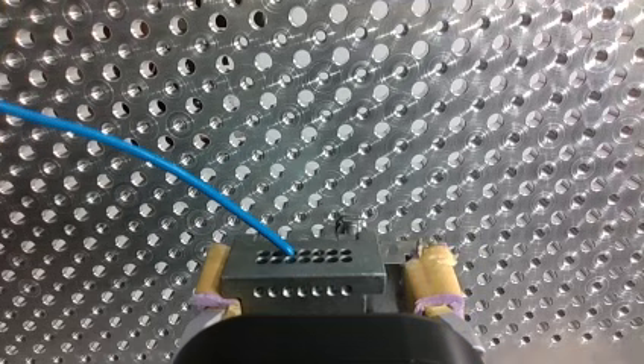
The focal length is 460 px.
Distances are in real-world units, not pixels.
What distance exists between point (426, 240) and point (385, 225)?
0.089ft

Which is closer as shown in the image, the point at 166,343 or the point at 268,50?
the point at 268,50

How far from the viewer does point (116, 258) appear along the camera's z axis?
11.26 inches

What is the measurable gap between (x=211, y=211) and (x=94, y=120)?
8.0 cm

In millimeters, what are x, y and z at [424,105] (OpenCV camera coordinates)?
(54, -48, 246)

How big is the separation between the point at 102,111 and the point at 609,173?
283mm

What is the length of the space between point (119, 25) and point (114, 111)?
45 mm

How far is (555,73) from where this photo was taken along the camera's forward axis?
0.239m

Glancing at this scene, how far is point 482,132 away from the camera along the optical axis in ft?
0.823

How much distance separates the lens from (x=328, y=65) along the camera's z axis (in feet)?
0.779

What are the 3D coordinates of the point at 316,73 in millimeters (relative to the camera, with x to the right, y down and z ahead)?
(-4, -63, 239)

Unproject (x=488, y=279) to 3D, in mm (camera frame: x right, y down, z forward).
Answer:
(103, 53, 287)

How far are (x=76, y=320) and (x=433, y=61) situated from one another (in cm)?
27.8

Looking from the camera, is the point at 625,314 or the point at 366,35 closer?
the point at 366,35

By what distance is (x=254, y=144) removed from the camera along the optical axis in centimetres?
25.5

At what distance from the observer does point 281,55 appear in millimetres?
235

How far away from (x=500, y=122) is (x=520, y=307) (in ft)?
0.411

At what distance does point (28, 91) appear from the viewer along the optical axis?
0.245 meters

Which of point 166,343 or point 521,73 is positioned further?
point 166,343

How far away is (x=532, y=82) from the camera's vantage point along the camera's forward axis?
24.0cm

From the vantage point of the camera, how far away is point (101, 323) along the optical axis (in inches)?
12.10
